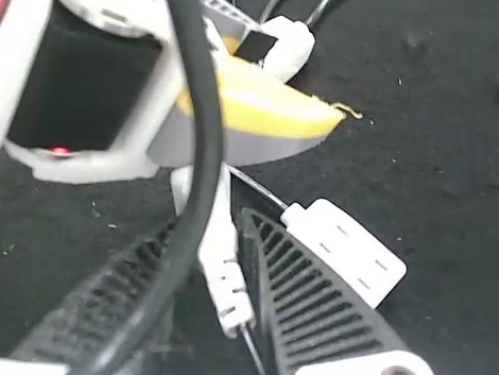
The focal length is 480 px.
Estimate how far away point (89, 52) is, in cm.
9.0
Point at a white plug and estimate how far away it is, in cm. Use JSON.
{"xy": [361, 260], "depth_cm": 20.5}
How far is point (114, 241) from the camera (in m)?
0.217
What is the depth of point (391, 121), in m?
0.274
